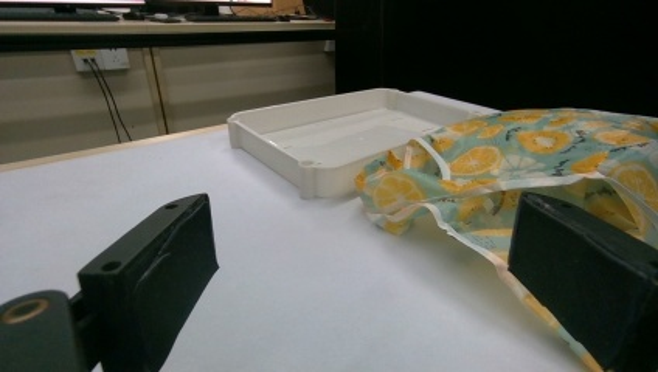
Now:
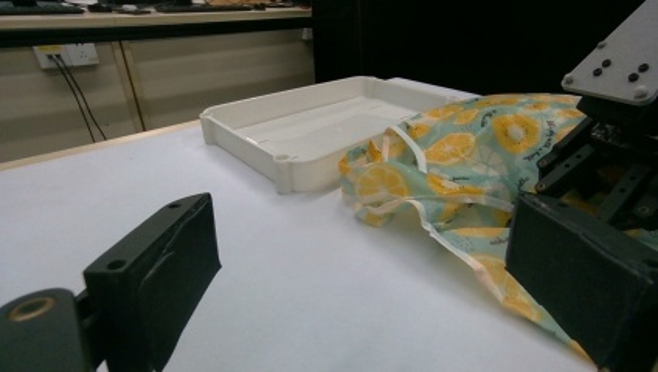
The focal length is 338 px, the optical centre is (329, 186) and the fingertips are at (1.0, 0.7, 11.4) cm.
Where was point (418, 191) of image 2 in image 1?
[432, 193]
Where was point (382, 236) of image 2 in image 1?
[402, 244]
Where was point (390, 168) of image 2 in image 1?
[403, 176]
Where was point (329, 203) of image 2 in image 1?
[351, 210]
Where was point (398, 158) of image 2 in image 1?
[420, 169]
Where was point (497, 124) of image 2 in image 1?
[522, 137]
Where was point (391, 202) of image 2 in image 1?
[408, 207]
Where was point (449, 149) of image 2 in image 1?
[474, 163]
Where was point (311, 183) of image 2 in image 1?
[334, 190]
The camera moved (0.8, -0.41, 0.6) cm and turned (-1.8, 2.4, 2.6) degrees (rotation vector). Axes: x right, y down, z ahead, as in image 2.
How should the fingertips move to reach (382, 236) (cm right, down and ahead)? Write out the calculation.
Match in image 1: (402, 244)
Lens distortion: small
Without the rotation = (402, 244) rotated by (1.8, -2.4, -2.6) degrees = (389, 230)
Disparity in x = 389 − 382 = 7 px, too small to triangulate
Estimated depth ≈ 28.2 cm
Right of the camera = (x − centre x) × depth / focal length = (382 − 329) × 28.2 / 338 = 4.4 cm
Down from the camera = (y − centre y) × depth / focal length = (236 − 186) × 28.2 / 338 = 4.2 cm
From the fingertips = (right, down, depth) − fingertips = (4.4, 4.2, 28.2) − (1.0, 0.7, 11.4) = (3.4, 3.5, 16.8) cm
Between the fingers? no
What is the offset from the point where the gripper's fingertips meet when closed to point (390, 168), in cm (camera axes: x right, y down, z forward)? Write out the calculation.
Match in image 1: (403, 176)
Lens distortion: small
Without the rotation = (403, 176) rotated by (1.8, -2.4, -2.6) degrees = (388, 162)
Disparity in y = 162 − 168 = -6 px, too small to triangulate
Estimated depth ≈ 28.2 cm
Right of the camera = (x − centre x) × depth / focal length = (390 − 329) × 28.2 / 338 = 5.1 cm
Down from the camera = (y − centre y) × depth / focal length = (168 − 186) × 28.2 / 338 = -1.5 cm
From the fingertips = (right, down, depth) − fingertips = (5.1, -1.5, 28.2) − (1.0, 0.7, 11.4) = (4.1, -2.2, 16.8) cm
Between the fingers? no
